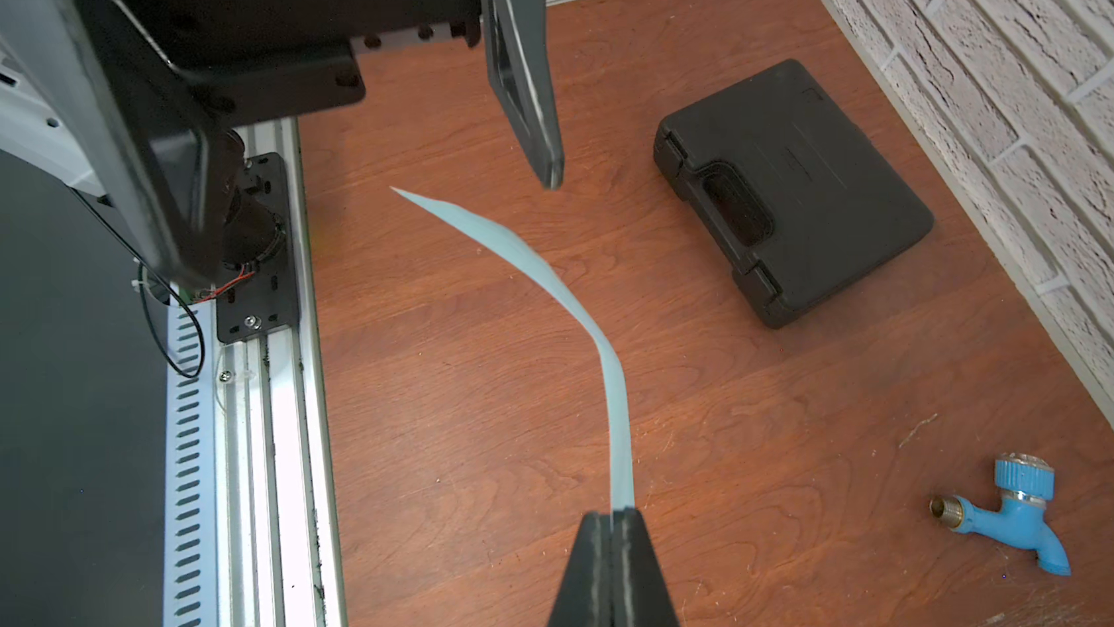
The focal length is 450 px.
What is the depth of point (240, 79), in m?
0.15
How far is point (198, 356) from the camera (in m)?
0.43
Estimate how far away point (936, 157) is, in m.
0.55
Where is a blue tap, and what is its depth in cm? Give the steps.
Position in the image: (1012, 513)
Edge pixels: (998, 542), (1035, 457)
Span in pixels = sqrt((1035 - 998)^2 + (542 - 457)^2) = 93 px
True span: about 7.5 cm
Depth = focal length * true span / span in pixels = 450 * 7.5 / 93 = 36.3 cm
